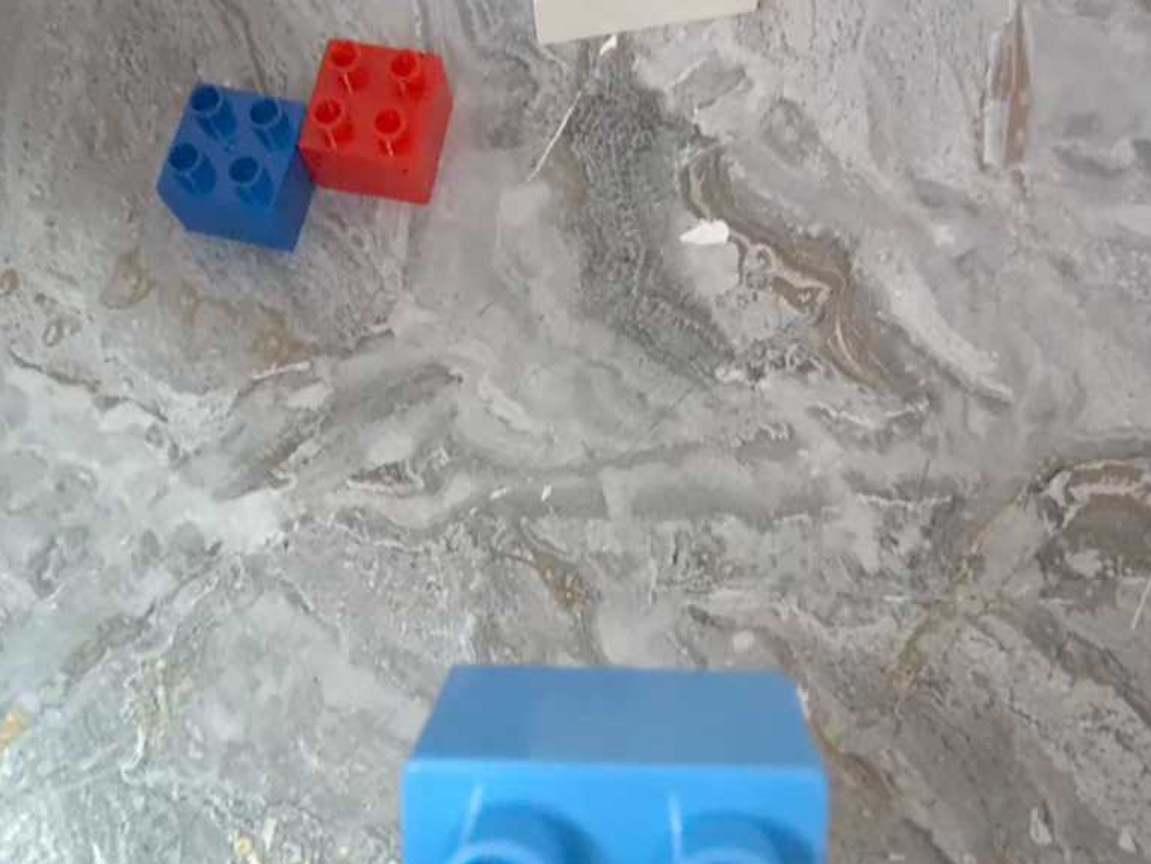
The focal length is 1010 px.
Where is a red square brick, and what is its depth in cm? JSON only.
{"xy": [378, 115], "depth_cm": 26.2}
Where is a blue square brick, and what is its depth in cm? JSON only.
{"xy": [609, 802], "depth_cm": 7.8}
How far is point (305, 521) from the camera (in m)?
0.255
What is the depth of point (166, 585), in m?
0.251
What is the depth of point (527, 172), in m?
0.283
